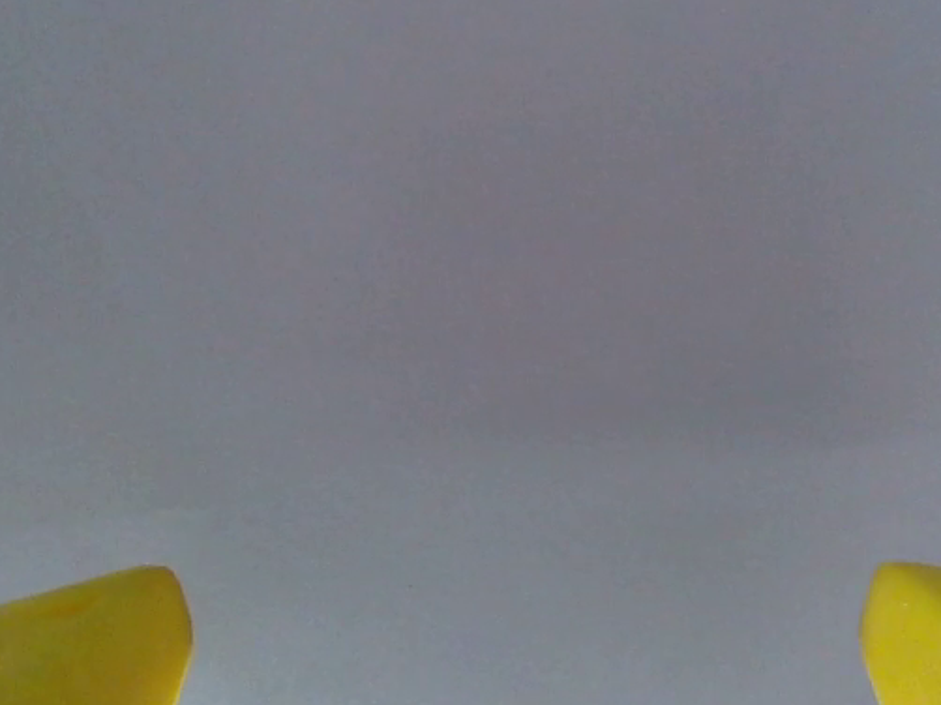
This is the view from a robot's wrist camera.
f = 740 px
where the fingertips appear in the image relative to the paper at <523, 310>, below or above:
below
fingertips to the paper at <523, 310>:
4 cm
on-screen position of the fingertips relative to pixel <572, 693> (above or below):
above
